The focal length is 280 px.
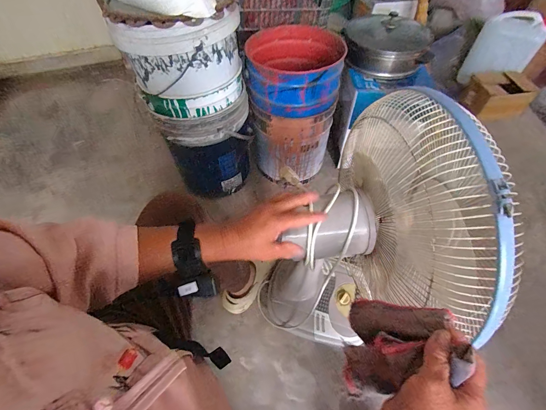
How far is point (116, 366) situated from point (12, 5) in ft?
5.35

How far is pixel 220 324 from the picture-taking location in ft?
2.60

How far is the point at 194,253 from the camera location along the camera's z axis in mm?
359

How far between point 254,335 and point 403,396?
1.881 feet

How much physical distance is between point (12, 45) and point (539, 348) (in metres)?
2.31

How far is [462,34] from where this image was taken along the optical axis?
133.8 centimetres

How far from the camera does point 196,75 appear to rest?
26.22 inches

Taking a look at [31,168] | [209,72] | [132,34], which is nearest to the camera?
[132,34]

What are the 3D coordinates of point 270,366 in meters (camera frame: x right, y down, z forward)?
(-0.006, 0.421, 0.725)

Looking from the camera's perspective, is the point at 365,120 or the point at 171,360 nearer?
the point at 171,360

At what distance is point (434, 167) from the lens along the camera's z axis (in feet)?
1.52

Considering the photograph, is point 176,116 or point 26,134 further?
point 26,134

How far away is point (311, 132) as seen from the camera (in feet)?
2.87

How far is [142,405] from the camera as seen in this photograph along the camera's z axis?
7.82 inches

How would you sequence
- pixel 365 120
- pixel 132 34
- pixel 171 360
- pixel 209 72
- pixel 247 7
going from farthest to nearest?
1. pixel 247 7
2. pixel 209 72
3. pixel 132 34
4. pixel 365 120
5. pixel 171 360

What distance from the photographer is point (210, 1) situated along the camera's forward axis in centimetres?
56.9

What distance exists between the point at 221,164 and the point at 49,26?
3.754 ft

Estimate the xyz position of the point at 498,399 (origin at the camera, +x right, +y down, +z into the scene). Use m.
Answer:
(0.539, 0.464, 0.664)

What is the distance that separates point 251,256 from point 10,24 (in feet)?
5.33

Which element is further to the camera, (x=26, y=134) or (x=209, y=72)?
(x=26, y=134)

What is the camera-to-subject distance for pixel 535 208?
3.078ft

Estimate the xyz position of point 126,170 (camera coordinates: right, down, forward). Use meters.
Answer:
(-0.668, -0.156, 1.268)

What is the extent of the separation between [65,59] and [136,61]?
1250 mm
